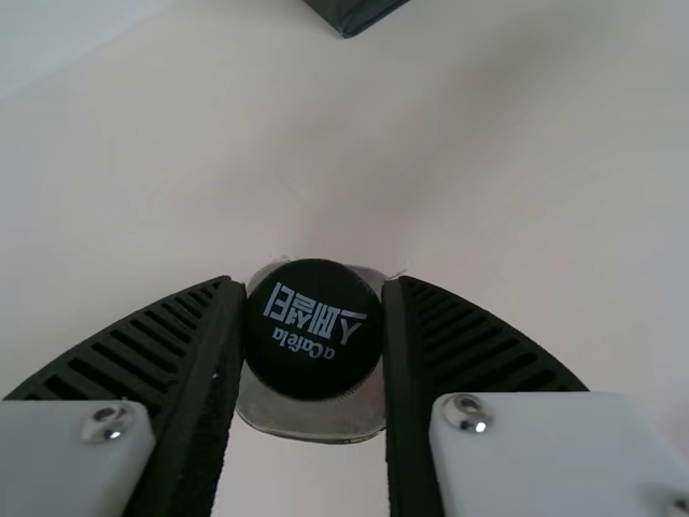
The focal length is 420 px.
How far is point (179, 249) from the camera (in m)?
0.29
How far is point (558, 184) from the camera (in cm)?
31.6
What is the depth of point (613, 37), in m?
0.37
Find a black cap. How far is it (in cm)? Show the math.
Position in the image: (314, 317)
Endpoints: (313, 260), (313, 400)
Span in pixels = 400 − 260 = 140 px
Real span ≈ 3.8 cm
Depth = focal length × real span ÷ span in pixels = 420 × 3.8 ÷ 140 = 11.4 cm
